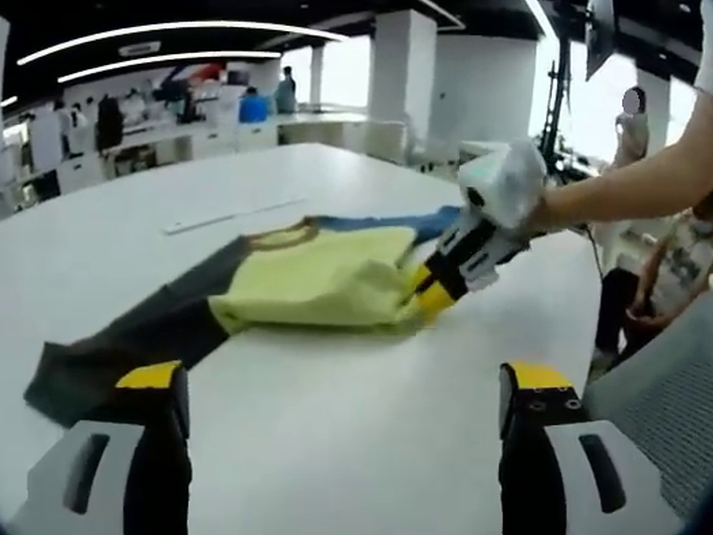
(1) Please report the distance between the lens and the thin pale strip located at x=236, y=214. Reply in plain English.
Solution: It's about 490 mm away.
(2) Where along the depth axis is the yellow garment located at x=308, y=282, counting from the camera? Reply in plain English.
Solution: Looks like 328 mm.
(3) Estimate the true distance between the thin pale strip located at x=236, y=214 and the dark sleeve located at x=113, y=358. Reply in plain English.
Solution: Just about 354 mm.
